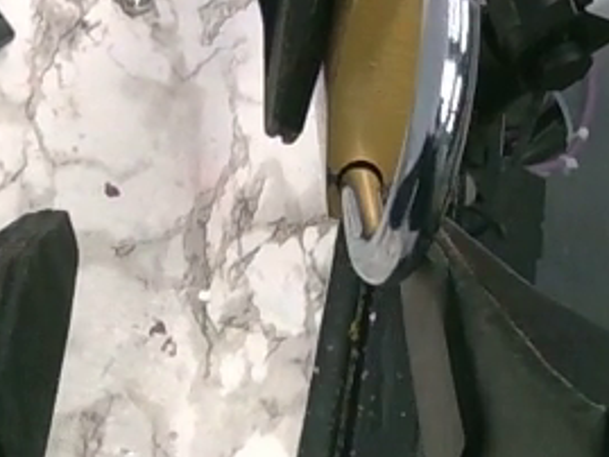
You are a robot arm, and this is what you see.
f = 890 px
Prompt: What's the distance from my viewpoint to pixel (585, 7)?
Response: ~50.8 centimetres

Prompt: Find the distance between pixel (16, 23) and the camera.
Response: ~49.0 centimetres

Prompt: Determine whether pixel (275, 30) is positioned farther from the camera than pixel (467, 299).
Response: yes

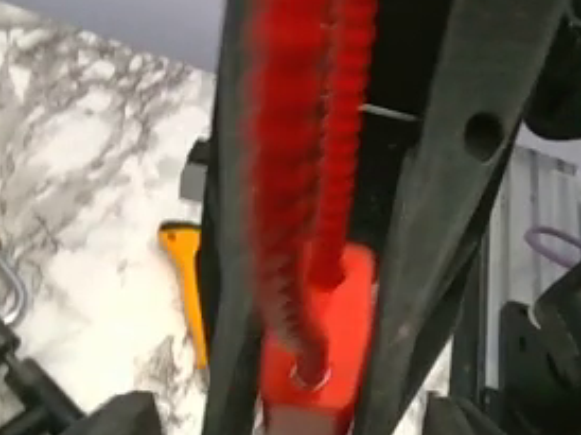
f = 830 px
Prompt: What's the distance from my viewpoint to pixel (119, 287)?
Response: ~59.9 centimetres

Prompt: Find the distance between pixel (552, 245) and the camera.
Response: ~74.7 centimetres

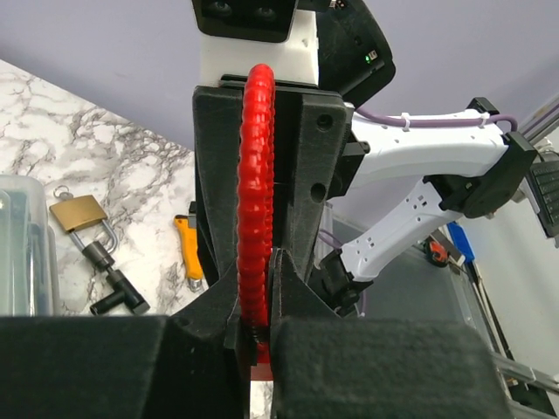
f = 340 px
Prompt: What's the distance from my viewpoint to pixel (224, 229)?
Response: ~15.8 centimetres

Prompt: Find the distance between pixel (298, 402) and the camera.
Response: ~2.9 centimetres

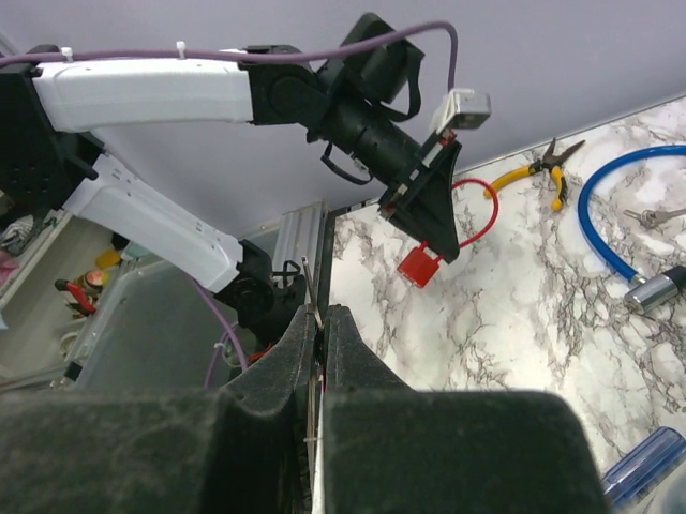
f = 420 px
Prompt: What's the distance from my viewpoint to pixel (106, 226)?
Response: ~44.5 centimetres

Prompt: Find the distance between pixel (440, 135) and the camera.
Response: ~42.1 centimetres

